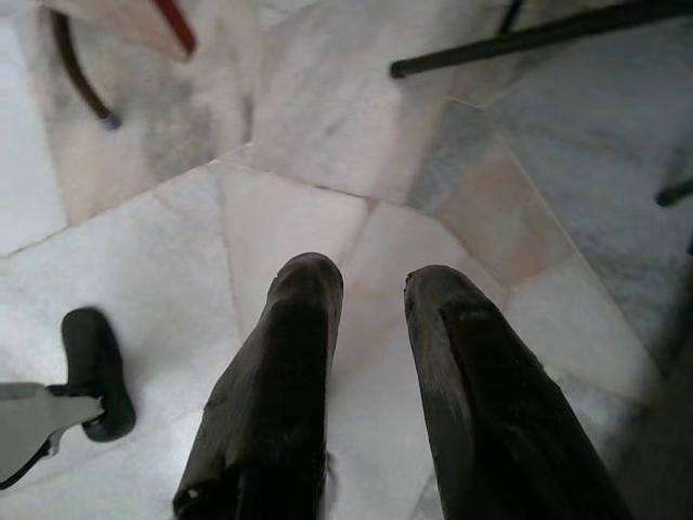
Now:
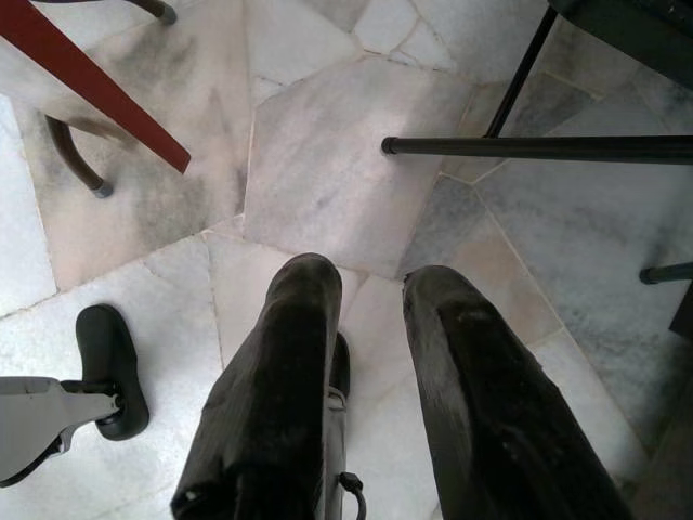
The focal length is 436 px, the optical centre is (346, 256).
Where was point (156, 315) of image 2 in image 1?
[166, 247]
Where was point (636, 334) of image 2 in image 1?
[653, 258]
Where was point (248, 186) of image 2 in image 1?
[255, 115]
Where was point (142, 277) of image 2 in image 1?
[151, 209]
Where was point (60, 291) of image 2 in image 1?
[70, 225]
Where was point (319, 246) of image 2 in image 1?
[328, 174]
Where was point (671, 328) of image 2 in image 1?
[689, 251]
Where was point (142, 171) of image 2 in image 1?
[149, 102]
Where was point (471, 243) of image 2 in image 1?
[482, 168]
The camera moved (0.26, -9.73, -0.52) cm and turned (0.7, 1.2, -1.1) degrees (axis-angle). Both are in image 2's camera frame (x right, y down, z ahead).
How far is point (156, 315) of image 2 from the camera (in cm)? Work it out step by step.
In image 1: (166, 247)
Lens distortion: small
Corrected for the turn = (166, 247) rotated by (-0.7, -1.2, 1.1) degrees = (155, 249)
Parallax in y = 249 - 315 = -66 px
Pixels from centre = 249 - 256 = -7 px
Depth = (focal length * move down - pixels from centre * move ahead) / parallax = (436 * (-9.73) - (-7) * (-0.52)) / (-66) = (-4242.28 - 3.64) / (-66) = -4245.92 / (-66) = 64.3 cm
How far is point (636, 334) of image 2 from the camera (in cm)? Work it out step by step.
In image 1: (653, 258)
Lens distortion: small
Corrected for the turn = (653, 258) rotated by (-0.7, -1.2, 1.1) degrees = (639, 269)
Parallax in y = 269 - 334 = -65 px
Pixels from centre = 269 - 256 = 13 px
Depth = (focal length * move down - pixels from centre * move ahead) / parallax = (436 * (-9.73) - 13 * (-0.52)) / (-65) = (-4242.28 - (-6.76)) / (-65) = -4235.52 / (-65) = 65.2 cm
